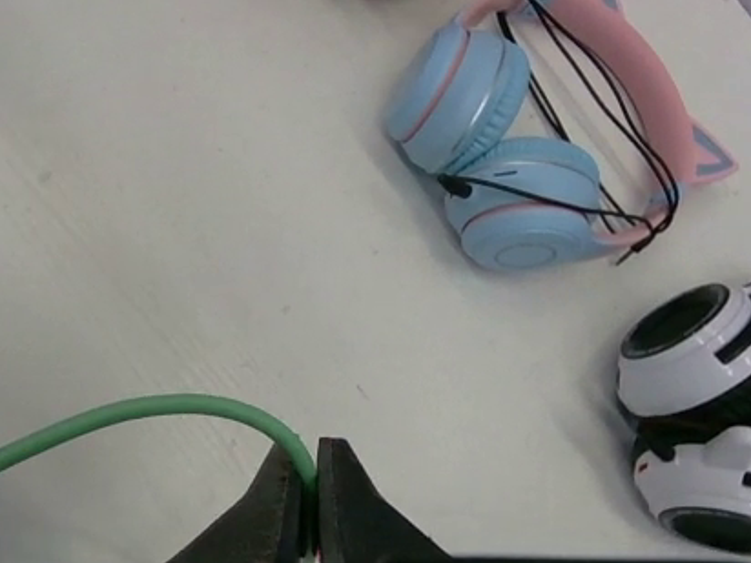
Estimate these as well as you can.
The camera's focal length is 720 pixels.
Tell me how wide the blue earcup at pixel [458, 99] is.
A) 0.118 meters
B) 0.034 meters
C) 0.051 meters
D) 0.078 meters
D)
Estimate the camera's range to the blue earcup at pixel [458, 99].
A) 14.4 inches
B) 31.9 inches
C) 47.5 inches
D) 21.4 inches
A)
